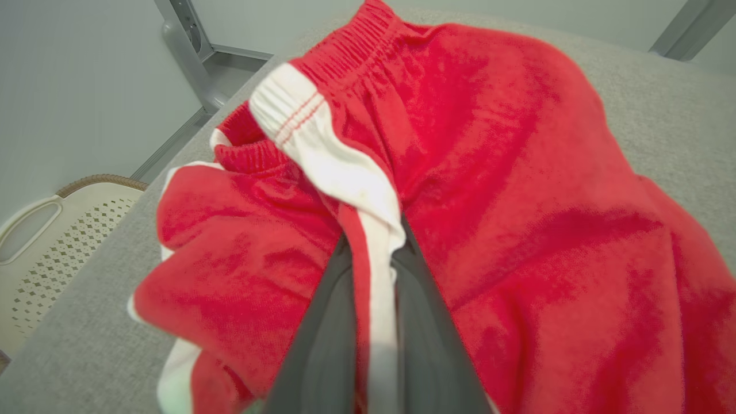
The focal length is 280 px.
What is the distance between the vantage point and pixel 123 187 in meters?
0.464

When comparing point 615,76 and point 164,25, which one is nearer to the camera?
point 615,76

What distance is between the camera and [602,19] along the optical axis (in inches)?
17.29

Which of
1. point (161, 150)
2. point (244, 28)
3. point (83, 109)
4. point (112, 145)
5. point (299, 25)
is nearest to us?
point (83, 109)

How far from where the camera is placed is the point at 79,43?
0.367 m

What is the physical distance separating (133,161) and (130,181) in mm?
53

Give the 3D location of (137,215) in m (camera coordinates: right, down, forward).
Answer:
(-0.137, 0.011, 0.162)

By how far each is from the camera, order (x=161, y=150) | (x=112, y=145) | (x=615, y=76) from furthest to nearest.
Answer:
(x=161, y=150) → (x=112, y=145) → (x=615, y=76)

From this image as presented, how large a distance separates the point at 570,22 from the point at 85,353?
693 mm

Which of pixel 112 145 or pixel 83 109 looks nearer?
pixel 83 109

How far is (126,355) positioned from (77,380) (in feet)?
0.082

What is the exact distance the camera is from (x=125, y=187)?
1.523 feet

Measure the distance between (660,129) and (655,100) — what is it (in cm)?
3.3

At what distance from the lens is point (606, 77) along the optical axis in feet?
0.659

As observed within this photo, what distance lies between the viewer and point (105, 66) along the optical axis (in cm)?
40.8

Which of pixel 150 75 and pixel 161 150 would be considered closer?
pixel 150 75

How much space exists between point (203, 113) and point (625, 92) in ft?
2.269

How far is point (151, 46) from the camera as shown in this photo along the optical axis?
18.20 inches

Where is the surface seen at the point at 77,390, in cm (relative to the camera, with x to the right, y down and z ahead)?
(-12.8, 8.5, 11.4)

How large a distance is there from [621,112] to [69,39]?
0.623 metres

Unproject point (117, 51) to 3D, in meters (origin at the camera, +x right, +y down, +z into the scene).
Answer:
(-0.389, -0.229, 0.416)

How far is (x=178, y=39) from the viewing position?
0.499 meters

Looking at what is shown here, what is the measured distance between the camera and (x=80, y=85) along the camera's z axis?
1.270 ft
